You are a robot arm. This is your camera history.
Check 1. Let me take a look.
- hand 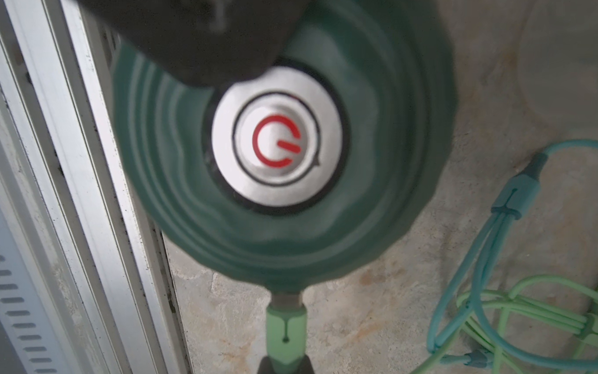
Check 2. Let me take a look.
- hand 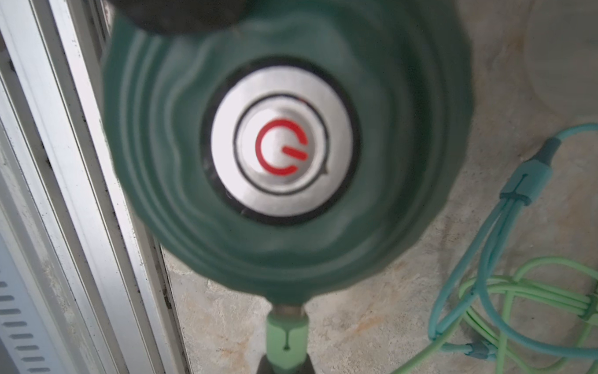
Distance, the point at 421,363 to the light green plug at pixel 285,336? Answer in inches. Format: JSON {"answer_in": 7.4}
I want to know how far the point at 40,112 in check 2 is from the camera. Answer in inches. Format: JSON {"answer_in": 6.3}
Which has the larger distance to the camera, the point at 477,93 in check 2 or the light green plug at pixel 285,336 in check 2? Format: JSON {"answer": "point at 477,93 in check 2"}
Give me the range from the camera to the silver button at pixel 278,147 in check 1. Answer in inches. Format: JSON {"answer_in": 2.3}
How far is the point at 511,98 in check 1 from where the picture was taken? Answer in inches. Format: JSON {"answer_in": 6.5}
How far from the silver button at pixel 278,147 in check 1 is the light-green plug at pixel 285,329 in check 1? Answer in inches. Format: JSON {"answer_in": 1.9}
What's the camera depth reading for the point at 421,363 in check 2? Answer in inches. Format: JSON {"answer_in": 8.7}
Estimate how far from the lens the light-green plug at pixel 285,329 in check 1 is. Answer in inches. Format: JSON {"answer_in": 3.1}
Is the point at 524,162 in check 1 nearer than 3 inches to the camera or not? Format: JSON {"answer": false}
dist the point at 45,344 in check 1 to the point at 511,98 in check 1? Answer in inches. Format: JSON {"answer_in": 13.9}
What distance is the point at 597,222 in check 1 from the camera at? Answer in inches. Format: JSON {"answer_in": 7.4}
